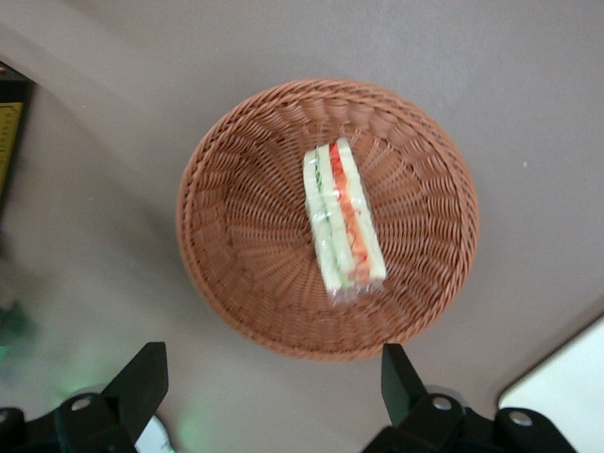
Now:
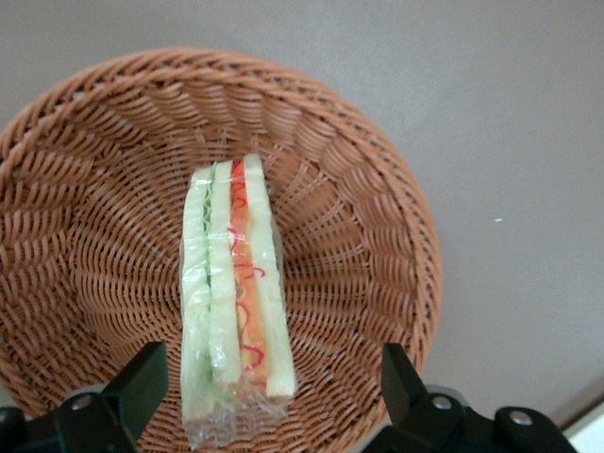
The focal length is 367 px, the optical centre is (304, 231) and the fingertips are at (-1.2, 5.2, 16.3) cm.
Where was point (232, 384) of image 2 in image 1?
[351, 272]
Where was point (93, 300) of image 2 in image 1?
[242, 245]
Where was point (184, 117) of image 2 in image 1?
[296, 120]
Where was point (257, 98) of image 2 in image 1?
[345, 103]
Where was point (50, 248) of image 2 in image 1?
[217, 213]
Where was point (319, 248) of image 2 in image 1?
[391, 197]
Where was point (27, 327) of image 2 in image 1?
[210, 262]
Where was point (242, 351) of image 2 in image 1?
[354, 255]
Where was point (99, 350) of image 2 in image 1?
[248, 278]
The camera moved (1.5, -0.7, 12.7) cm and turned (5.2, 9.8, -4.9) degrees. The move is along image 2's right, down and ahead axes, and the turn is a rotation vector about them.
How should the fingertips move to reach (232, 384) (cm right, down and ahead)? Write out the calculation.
Match in image 1: (351, 272)
Lens distortion: small
With the camera's turn undone = (351, 272) rotated by (-5.2, -9.8, 4.9) degrees = (283, 307)
Shift in y = 307 - 384 = -77 px
Pixels from centre = 307 - 231 = 76 px
Depth = (focal length * move down - pixels from centre * move ahead) / shift = (367 * (-0.7) - 76 * 12.7) / (-77) = (-256.9 - 965.2) / (-77) = -1222.1 / (-77) = 15.9 cm
Right of the camera = (x - centre x) * depth / focal length = (232 - 304) * 15.9 / 367 = -3.1 cm
Down from the camera = (y - centre y) * depth / focal length = (384 - 231) * 15.9 / 367 = 6.6 cm
Offset = (right, down, depth) - fingertips = (-3.1, 6.6, 15.9) - (-1.2, 5.2, 16.3) = (-1.9, 1.4, -0.4) cm
Between the fingers? maybe
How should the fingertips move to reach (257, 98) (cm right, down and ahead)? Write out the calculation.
Match in image 1: (345, 103)
Lens distortion: small
With the camera's turn undone = (345, 103) rotated by (-5.2, -9.8, 4.9) degrees = (291, 141)
Shift in y = 141 - 98 = 43 px
Pixels from centre = 141 - 231 = -90 px
Depth = (focal length * move down - pixels from centre * move ahead) / shift = (367 * (-0.7) - (-90) * 12.7) / 43 = (-256.9 - (-1143)) / 43 = 886.1 / 43 = 20.6 cm
Right of the camera = (x - centre x) * depth / focal length = (257 - 304) * 20.6 / 367 = -2.6 cm
Down from the camera = (y - centre y) * depth / focal length = (98 - 231) * 20.6 / 367 = -7.5 cm
Offset = (right, down, depth) - fingertips = (-2.6, -7.5, 20.6) - (-1.2, 5.2, 16.3) = (-1.4, -12.7, 4.3) cm
Between the fingers? no
